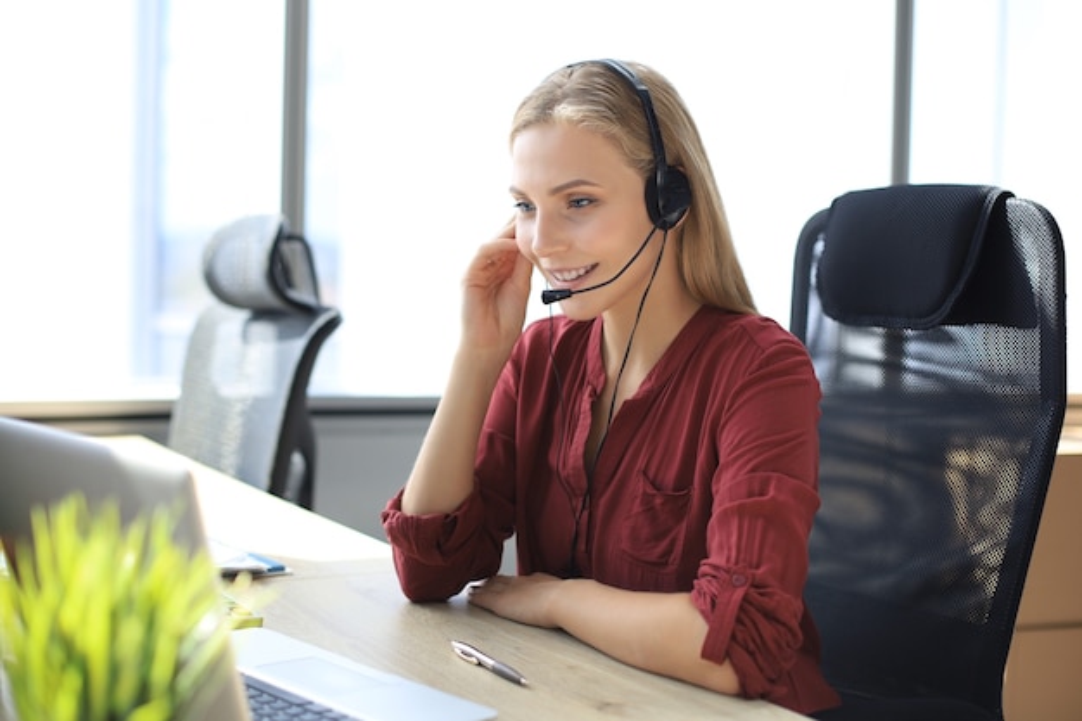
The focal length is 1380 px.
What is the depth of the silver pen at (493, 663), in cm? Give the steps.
Edges: (451, 644), (528, 683)
Actual span across the line of sight ≈ 7.7 cm
Apparent span = √((528 - 451)² + (683 - 644)²) = 86 px
Depth = focal length · actual span / apparent span = 1380 · 7.7 / 86 = 123.6 cm
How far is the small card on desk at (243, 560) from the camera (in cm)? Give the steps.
Edges: (208, 548), (288, 573)
Actual span across the line of sight ≈ 9.6 cm
Apparent span = √((288 - 208)² + (573 - 548)²) = 84 px
Depth = focal length · actual span / apparent span = 1380 · 9.6 / 84 = 157.7 cm
